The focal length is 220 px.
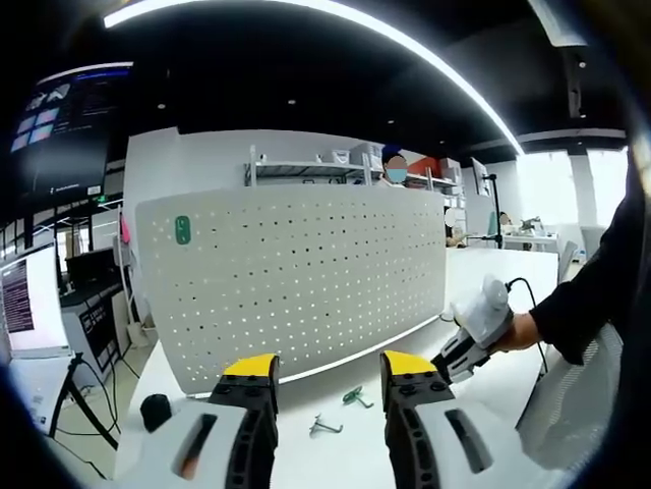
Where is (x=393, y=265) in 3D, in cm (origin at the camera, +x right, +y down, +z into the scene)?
(14.7, 2.8, 46.8)

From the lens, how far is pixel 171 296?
0.908 ft

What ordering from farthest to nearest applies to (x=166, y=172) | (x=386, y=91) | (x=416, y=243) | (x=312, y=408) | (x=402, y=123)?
(x=402, y=123)
(x=386, y=91)
(x=166, y=172)
(x=416, y=243)
(x=312, y=408)

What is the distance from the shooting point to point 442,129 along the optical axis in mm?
3149

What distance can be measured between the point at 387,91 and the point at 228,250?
2995mm

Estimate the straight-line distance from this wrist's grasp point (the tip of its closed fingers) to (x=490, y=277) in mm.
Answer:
220

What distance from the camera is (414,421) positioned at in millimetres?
48

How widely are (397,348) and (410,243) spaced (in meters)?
0.253

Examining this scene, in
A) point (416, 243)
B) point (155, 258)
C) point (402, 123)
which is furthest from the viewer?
point (402, 123)

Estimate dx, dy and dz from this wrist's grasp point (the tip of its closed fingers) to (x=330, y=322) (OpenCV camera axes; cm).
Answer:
(0.7, 8.6, 28.4)

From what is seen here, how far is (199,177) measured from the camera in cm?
229.6

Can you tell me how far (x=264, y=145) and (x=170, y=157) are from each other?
136.2 centimetres

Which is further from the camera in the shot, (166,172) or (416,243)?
(166,172)

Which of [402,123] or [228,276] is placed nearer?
[228,276]

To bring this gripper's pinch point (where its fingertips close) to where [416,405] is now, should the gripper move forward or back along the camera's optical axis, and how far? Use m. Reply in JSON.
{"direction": "back", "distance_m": 0.070}

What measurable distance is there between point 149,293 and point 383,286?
1.525 feet

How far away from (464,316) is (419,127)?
398.7 cm

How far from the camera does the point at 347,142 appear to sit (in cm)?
333.0

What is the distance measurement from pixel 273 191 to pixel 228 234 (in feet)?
0.339

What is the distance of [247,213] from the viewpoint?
32.7 centimetres

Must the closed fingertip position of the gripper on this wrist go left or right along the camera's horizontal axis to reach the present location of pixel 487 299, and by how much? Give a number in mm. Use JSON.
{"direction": "right", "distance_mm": 185}

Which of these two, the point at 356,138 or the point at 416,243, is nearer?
the point at 416,243

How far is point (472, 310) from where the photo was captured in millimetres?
208

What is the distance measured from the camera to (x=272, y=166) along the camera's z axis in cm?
225.5

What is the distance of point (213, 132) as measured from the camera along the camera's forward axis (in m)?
2.322

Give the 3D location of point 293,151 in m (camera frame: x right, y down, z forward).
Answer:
(-0.505, -1.495, 2.893)

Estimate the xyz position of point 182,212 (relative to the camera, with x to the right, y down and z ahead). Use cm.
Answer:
(-22.8, -6.4, 27.8)
